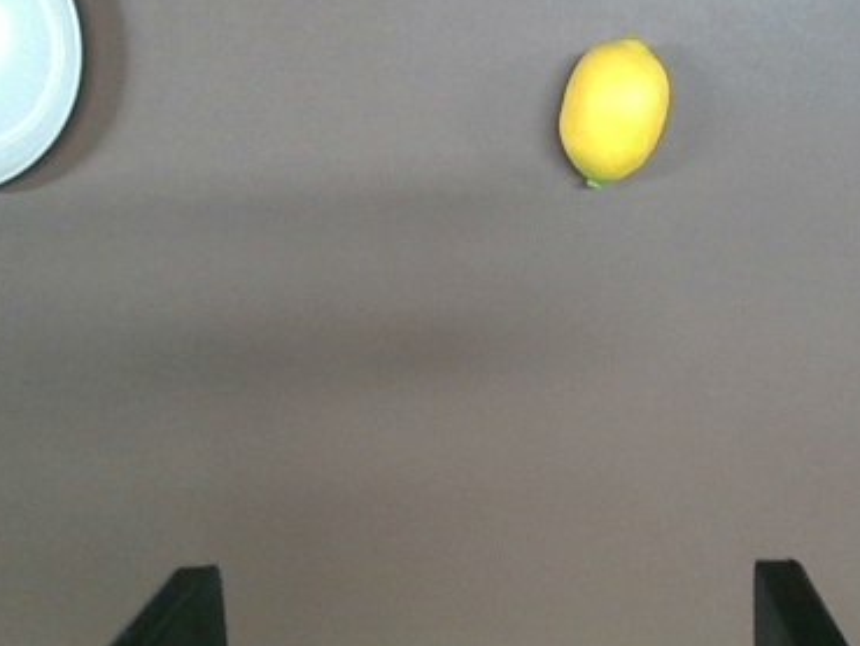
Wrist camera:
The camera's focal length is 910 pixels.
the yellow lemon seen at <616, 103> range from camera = 20.5 in
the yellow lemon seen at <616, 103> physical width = 2.9 in
